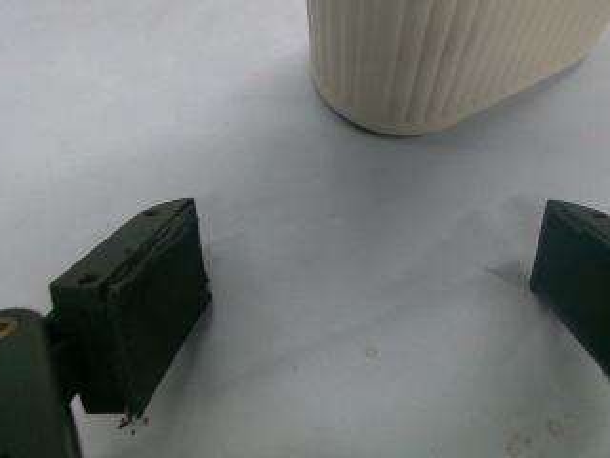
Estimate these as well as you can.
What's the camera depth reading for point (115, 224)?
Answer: 11.4 centimeters
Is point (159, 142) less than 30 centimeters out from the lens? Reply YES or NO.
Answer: YES
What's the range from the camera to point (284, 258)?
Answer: 10.7 centimeters
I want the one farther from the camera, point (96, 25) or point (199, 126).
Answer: Point (96, 25)
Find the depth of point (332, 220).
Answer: 11.0 centimeters
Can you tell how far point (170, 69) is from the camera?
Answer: 13.5 centimeters
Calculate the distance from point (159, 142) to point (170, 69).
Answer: 2.8 centimeters
